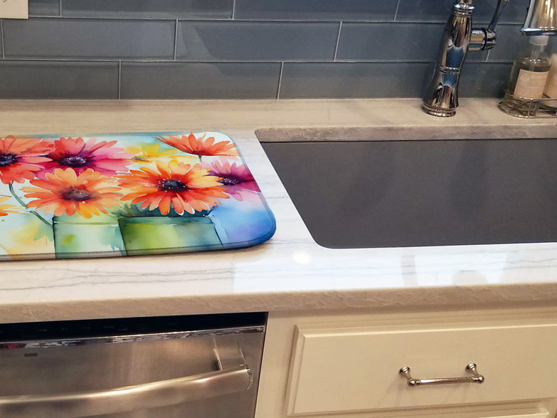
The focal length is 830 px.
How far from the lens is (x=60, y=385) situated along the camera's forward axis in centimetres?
97

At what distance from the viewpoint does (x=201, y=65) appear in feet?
4.72

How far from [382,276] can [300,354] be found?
0.47 ft

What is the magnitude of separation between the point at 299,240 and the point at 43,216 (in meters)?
0.33

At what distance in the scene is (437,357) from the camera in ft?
3.59

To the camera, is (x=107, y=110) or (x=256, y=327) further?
(x=107, y=110)

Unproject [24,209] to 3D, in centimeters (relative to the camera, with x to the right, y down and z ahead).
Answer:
(-33, 0, 104)

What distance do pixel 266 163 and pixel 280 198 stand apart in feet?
0.37

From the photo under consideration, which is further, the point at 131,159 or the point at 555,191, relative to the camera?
the point at 555,191

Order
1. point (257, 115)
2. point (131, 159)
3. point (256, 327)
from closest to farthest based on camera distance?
point (256, 327) < point (131, 159) < point (257, 115)

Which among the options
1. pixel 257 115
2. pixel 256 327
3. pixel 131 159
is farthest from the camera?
pixel 257 115

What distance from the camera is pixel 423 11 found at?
150 cm

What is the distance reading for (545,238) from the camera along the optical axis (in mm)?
1555

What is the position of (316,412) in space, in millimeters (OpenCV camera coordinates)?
(50, 271, 1100)

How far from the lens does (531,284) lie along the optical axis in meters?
1.05

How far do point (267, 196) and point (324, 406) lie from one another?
0.30 meters

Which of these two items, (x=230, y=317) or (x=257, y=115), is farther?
(x=257, y=115)

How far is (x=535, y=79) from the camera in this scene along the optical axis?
59.8 inches

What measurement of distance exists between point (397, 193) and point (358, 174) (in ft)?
0.28

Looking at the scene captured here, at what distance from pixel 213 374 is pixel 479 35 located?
2.59 feet

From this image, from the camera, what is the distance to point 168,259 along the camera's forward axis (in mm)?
994

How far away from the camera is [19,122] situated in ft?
4.28

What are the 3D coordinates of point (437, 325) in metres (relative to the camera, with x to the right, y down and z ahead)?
(0.20, 0.15, 1.08)
